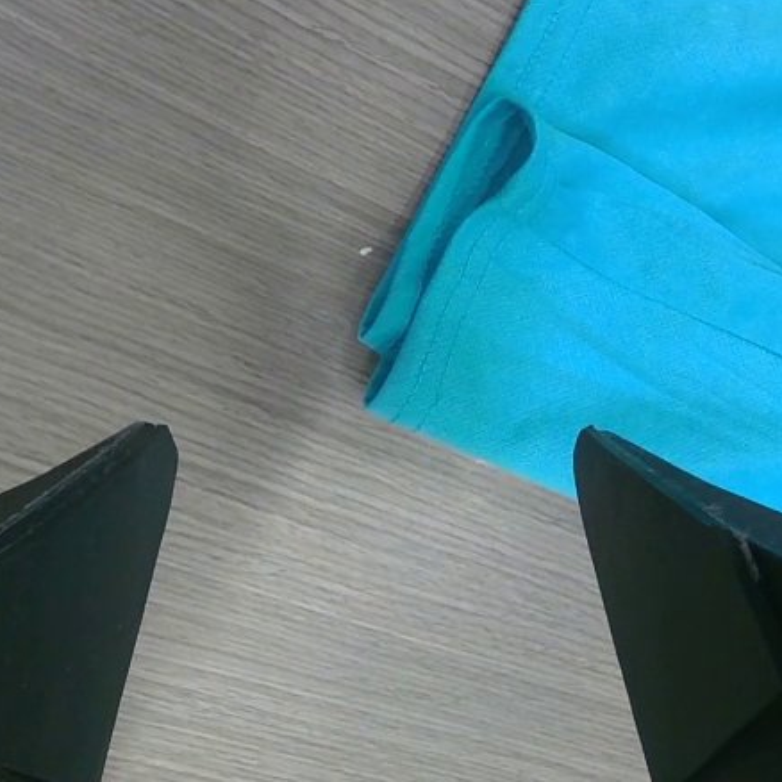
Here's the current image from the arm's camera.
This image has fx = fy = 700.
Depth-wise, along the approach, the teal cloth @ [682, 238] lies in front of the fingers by 9.3 centimetres.
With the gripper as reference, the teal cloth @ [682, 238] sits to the right.
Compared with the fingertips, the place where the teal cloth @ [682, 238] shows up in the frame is higher.
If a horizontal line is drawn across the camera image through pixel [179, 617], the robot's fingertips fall above it.
